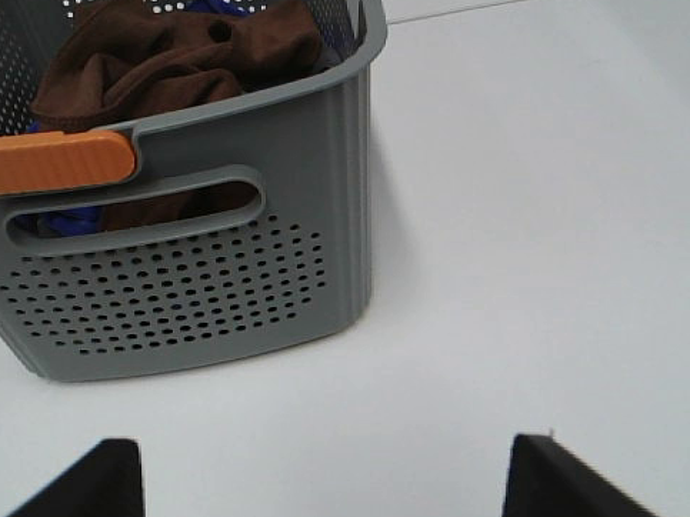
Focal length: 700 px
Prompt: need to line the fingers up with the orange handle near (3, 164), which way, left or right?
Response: left

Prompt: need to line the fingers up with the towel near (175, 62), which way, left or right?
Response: left

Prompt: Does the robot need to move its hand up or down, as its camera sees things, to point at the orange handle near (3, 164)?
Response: up

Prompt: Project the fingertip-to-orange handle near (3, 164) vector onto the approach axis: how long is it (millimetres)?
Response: 192 mm

